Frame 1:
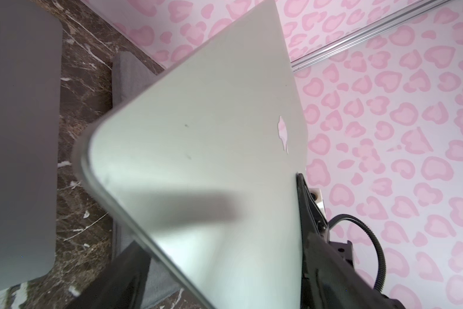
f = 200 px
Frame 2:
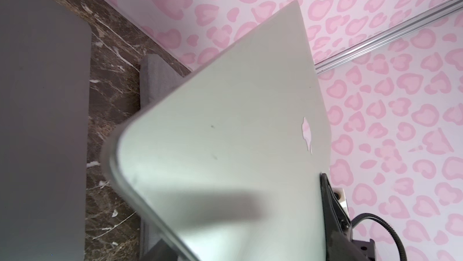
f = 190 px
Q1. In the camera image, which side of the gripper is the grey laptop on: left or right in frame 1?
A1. left

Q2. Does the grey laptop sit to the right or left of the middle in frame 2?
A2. left

